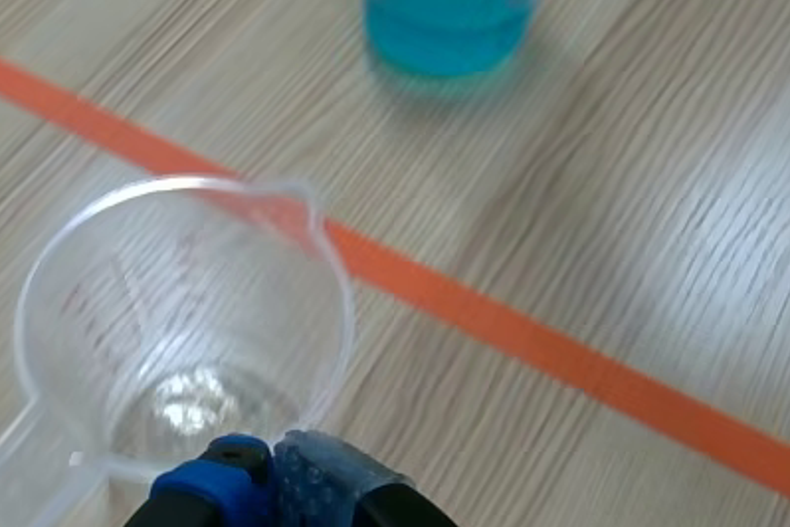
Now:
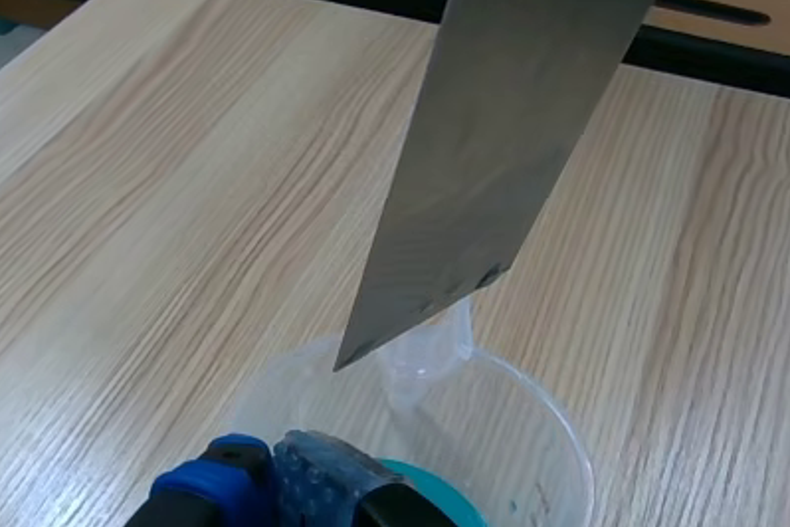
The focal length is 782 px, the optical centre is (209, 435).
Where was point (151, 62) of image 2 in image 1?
out of view
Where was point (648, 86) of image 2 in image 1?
out of view
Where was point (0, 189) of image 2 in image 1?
out of view
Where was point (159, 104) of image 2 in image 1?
out of view
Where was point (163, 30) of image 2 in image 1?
out of view
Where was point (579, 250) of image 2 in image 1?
out of view
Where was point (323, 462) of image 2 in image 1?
on the gripper
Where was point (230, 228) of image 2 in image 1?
out of view
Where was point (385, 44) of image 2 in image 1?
out of view
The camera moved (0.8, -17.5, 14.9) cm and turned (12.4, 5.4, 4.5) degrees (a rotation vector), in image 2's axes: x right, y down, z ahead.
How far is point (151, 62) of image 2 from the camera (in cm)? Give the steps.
Match in image 1: out of view, so can't triangulate
Estimated depth ~ 48.6 cm
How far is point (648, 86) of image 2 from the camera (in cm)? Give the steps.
Match in image 1: out of view, so can't triangulate
Estimated depth ~ 45.9 cm
